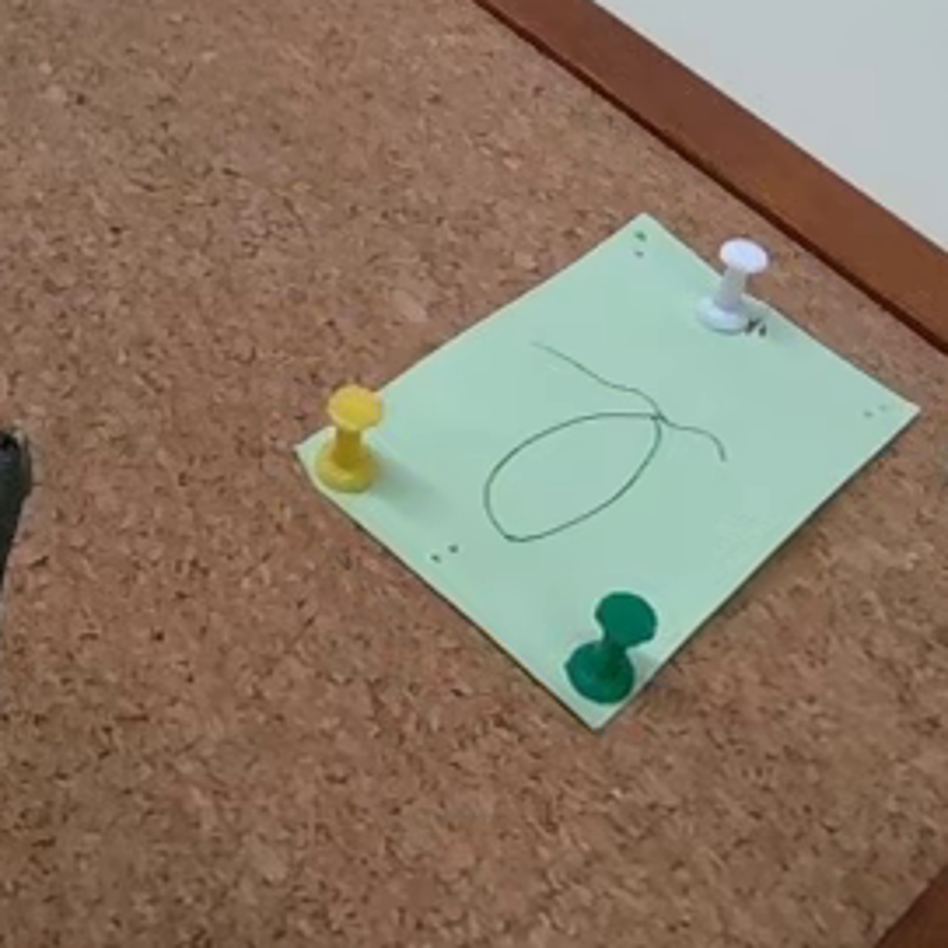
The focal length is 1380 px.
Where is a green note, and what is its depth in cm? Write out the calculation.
Pixel: (610, 463)
Endpoints: (476, 323), (747, 571)
Apparent size = √((747 − 476)² + (571 − 323)²) = 367 px
Physical size ≈ 4.9 cm
Depth = focal length × physical size / apparent size = 1380 × 4.9 / 367 = 18.4 cm
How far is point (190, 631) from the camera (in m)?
0.152
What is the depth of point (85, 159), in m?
0.202
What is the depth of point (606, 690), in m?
0.153
